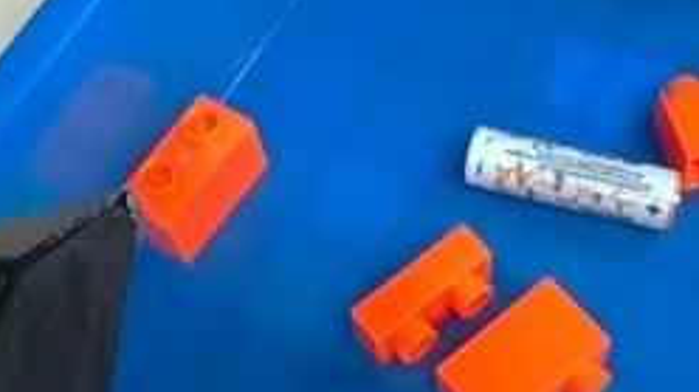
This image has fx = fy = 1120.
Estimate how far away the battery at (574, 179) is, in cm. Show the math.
Real span ≈ 4.5 cm
Edges: (465, 155), (680, 203)
Span in pixels = √((680 − 465)² + (203 − 155)²) = 220 px
Depth = focal length × real span ÷ span in pixels = 1120 × 4.5 ÷ 220 = 22.9 cm
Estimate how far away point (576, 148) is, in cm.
23.7
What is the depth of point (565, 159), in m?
0.234
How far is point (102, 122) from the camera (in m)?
0.222
